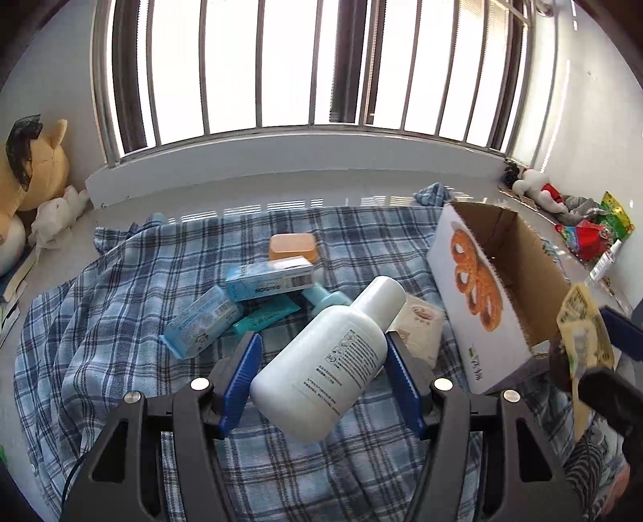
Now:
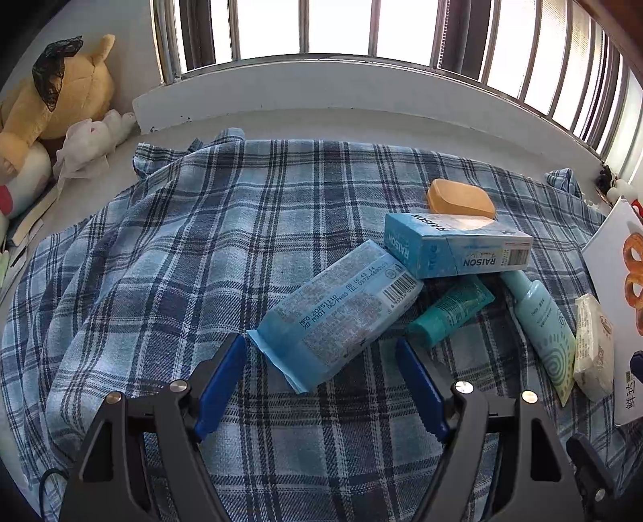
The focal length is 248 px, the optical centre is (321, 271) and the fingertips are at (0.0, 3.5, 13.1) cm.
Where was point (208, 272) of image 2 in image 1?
[144, 311]
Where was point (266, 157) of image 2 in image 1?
[174, 236]
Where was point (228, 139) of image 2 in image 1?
[152, 224]
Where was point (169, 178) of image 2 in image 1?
[119, 256]
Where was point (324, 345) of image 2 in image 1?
[186, 337]
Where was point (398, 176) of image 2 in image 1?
[254, 237]
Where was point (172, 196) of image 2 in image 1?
[122, 268]
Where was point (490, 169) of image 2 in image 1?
[336, 211]
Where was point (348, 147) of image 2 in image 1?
[223, 222]
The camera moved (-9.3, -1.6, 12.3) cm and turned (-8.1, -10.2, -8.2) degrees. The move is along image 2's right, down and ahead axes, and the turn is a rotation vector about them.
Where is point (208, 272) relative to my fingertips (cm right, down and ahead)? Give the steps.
In image 1: (144, 311)
Lens distortion: too large to triangulate
Depth ≈ 13.9 cm
Right of the camera ≈ -6.8 cm
Down from the camera ≈ 0.0 cm
Offset = (right, down, depth) - fingertips = (-6.8, 0.0, 13.9) - (0.0, 3.5, 13.1) = (-6.8, -3.5, 0.8) cm
If I closed now, would that point be between the fingertips? no
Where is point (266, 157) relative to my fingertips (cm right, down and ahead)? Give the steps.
In image 1: (174, 236)
Lens distortion: too large to triangulate
Depth ≈ 21.1 cm
Right of the camera ≈ -5.2 cm
Down from the camera ≈ -10.7 cm
Offset = (right, down, depth) - fingertips = (-5.2, -10.7, 21.1) - (0.0, 3.5, 13.1) = (-5.2, -14.2, 8.0) cm
If I closed now, would that point be between the fingertips? no
